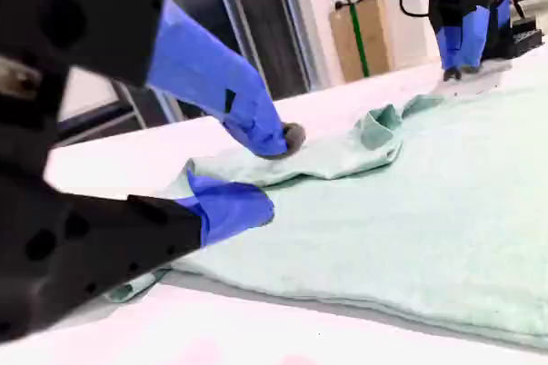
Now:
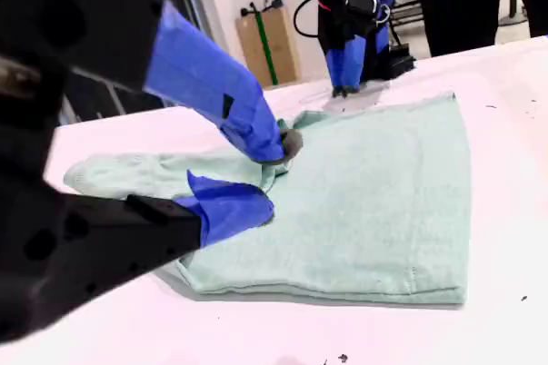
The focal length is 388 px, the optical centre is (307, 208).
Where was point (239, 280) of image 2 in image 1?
[320, 291]
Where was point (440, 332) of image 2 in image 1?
out of view
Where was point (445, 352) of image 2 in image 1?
out of view
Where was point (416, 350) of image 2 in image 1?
out of view
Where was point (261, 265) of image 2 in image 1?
[346, 275]
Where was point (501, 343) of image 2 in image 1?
out of view
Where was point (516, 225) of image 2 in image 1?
out of view
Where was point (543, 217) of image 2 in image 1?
out of view
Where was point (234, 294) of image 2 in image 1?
[315, 307]
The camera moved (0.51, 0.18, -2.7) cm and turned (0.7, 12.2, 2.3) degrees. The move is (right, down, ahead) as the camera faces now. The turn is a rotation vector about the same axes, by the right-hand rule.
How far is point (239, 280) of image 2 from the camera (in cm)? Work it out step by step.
Same point in image 1: (320, 291)
Lens distortion: too large to triangulate
Depth ≈ 16.6 cm
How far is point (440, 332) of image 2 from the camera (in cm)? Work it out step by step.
Same point in image 1: out of view, so can't triangulate
Depth ≈ 12.7 cm
